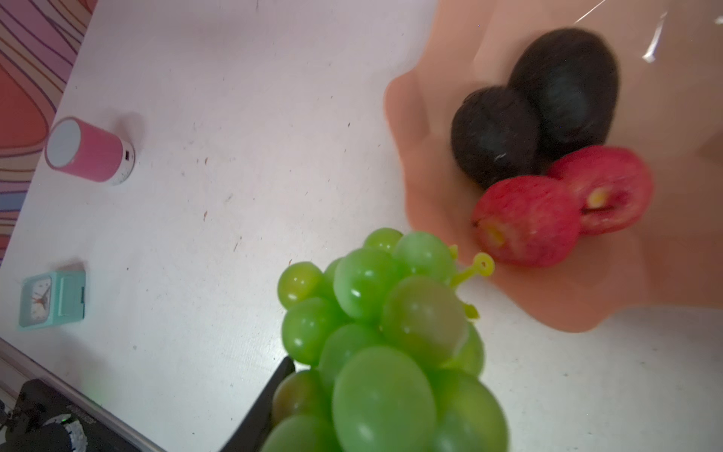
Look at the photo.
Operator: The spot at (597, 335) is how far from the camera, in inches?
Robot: 7.7
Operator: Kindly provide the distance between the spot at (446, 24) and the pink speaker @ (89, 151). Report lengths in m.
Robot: 0.392
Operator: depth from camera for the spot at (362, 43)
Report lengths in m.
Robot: 0.282
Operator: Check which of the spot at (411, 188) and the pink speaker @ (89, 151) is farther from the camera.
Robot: pink speaker @ (89, 151)
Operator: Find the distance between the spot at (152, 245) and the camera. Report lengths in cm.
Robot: 31.2
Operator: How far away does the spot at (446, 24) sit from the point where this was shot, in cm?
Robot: 20.1
